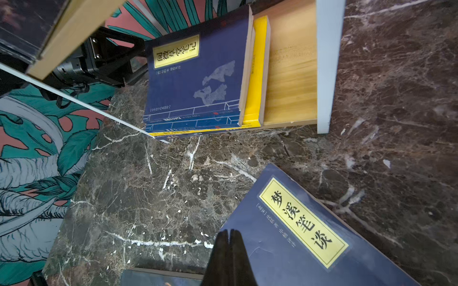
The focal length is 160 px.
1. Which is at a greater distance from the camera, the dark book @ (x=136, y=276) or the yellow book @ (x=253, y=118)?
The dark book, by depth.
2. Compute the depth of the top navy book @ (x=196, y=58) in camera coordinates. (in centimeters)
23.0 centimeters or so.
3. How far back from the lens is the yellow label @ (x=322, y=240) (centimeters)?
Somewhere near 16.3 centimeters.
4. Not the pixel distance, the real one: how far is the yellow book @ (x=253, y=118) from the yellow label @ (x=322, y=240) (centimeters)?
About 13.8 centimeters, straight-line.
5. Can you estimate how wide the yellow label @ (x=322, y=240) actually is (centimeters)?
3.0 centimeters, roughly.
